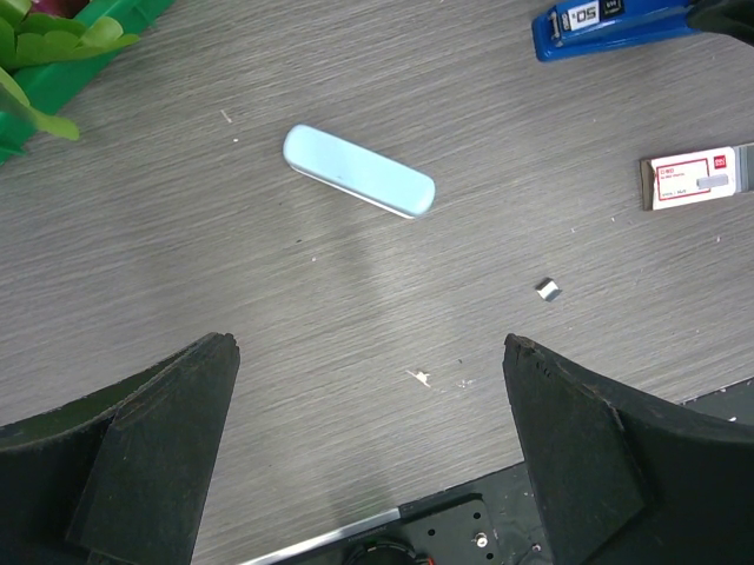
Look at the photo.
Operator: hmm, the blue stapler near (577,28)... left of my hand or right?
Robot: I'd say right.
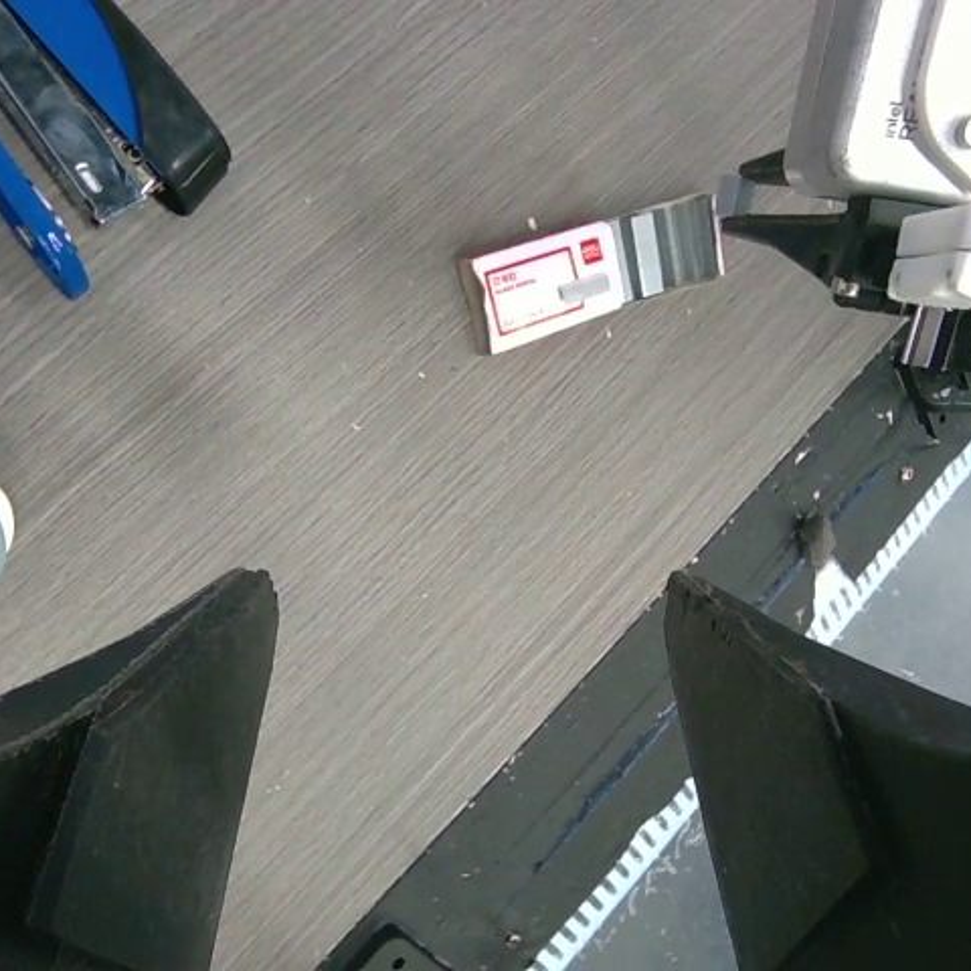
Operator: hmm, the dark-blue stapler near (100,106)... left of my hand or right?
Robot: I'd say left.
